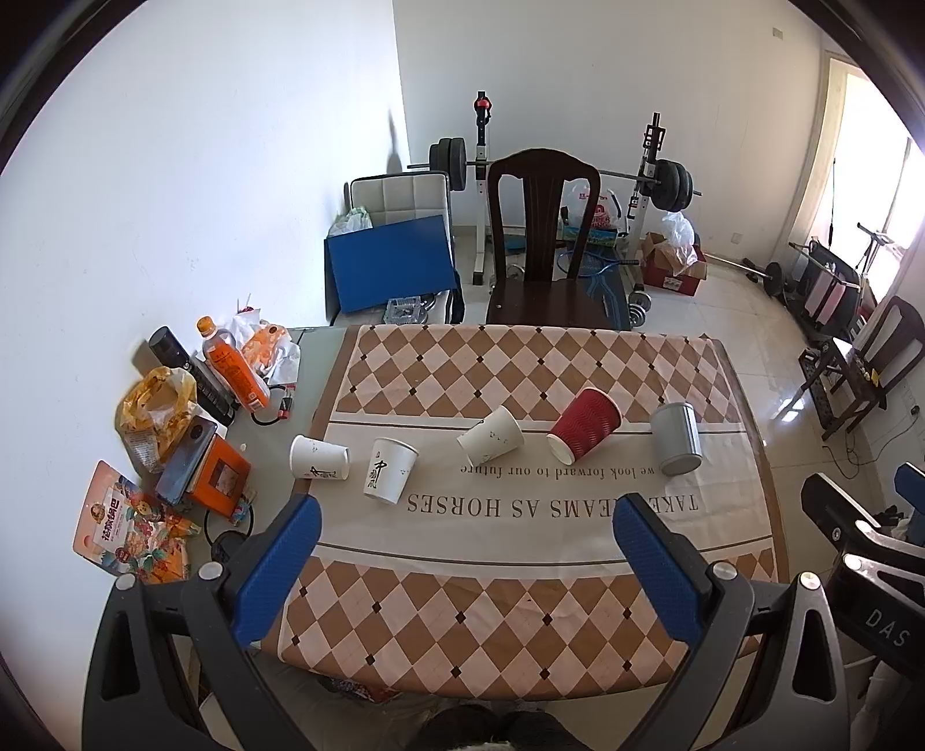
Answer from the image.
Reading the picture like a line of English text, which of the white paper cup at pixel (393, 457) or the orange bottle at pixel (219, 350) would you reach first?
The orange bottle.
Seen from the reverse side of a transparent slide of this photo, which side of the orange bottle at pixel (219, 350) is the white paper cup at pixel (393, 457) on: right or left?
Left.
